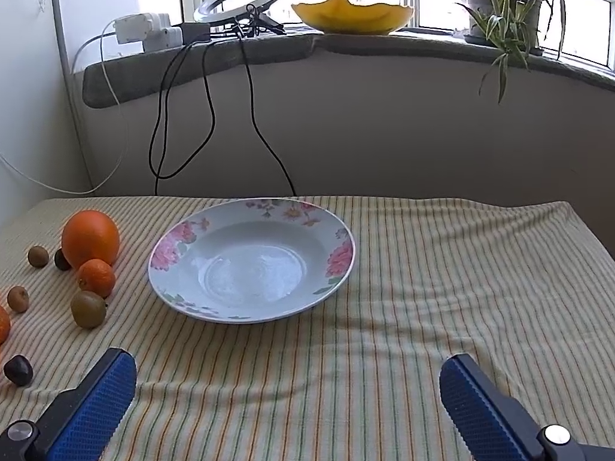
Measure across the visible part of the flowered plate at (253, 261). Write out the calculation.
True span ≈ 17.5 cm
Opposite edges: (148, 261), (355, 261)
Span in the image = 355 - 148 = 207 px
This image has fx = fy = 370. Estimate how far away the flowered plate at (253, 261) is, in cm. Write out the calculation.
Distance = focal length · true span / span in the image = 370 · 17.5 / 207 = 31.3 cm
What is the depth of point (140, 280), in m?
0.336
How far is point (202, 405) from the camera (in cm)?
21.7
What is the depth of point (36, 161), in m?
0.513
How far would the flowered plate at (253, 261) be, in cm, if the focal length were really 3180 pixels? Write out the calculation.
Distance = focal length · true span / span in the image = 3180 · 17.5 / 207 = 268.8 cm
